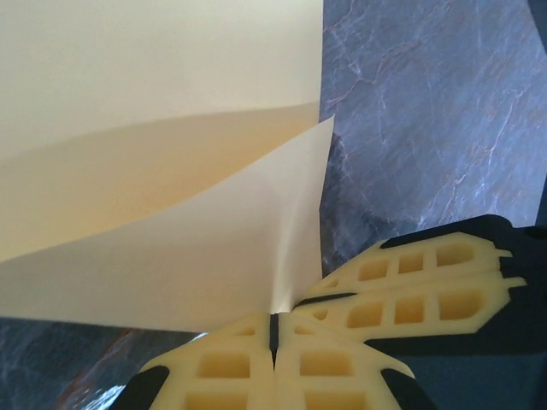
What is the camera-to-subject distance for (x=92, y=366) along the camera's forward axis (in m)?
0.074

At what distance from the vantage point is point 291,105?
8.9 cm

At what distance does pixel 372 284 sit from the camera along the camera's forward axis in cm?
10.3

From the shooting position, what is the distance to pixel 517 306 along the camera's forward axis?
0.238 ft

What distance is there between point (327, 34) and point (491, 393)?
93mm

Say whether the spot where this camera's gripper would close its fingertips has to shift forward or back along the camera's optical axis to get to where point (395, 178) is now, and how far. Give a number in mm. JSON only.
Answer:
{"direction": "forward", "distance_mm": 43}

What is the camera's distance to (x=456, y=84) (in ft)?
0.491

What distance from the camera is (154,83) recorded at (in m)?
0.066

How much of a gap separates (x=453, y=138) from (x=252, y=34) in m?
0.127

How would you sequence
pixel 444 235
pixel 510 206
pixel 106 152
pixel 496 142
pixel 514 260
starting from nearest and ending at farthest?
pixel 106 152
pixel 514 260
pixel 444 235
pixel 496 142
pixel 510 206

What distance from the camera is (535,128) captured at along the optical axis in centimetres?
25.1

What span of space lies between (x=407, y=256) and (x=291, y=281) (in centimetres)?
3.8

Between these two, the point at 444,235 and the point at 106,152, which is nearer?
the point at 106,152

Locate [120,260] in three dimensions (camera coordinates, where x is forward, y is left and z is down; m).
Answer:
(0.071, 0.031, 0.012)

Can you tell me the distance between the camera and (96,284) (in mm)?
69

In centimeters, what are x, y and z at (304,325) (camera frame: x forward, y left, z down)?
(8.1, -0.9, 2.9)

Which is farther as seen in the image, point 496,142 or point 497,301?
point 496,142

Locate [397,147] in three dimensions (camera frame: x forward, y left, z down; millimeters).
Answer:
(131, -50, -23)

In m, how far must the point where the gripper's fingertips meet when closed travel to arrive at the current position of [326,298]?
0.023

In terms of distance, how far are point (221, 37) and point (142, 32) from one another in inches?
0.68

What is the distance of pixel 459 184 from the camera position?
184 millimetres

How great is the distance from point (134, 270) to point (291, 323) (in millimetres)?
39

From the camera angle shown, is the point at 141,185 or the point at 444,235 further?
the point at 444,235

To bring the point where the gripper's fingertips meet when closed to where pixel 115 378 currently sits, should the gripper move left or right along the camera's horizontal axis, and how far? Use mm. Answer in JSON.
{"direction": "left", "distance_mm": 37}

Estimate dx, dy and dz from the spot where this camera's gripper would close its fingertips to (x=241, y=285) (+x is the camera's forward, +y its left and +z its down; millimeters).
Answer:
(0, 9, -12)

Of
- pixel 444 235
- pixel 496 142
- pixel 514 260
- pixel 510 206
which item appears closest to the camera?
pixel 514 260

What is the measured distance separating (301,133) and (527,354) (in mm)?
70
